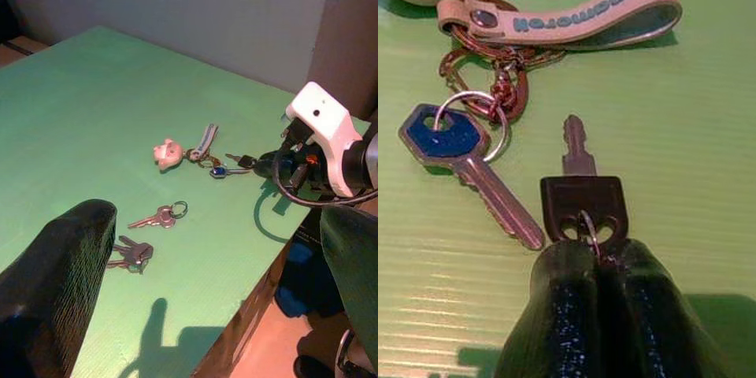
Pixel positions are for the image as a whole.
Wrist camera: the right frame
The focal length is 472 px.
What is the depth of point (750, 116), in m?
0.140
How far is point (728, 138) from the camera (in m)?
0.135
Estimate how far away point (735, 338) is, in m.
0.107
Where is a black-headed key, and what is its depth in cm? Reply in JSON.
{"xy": [581, 204], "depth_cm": 11.5}
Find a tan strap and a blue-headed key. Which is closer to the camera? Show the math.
Tan strap: at (571, 21), depth ≈ 14.2 cm
Blue-headed key: at (449, 139), depth ≈ 12.2 cm
Comparison: 12.2 < 14.2
Closer: blue-headed key
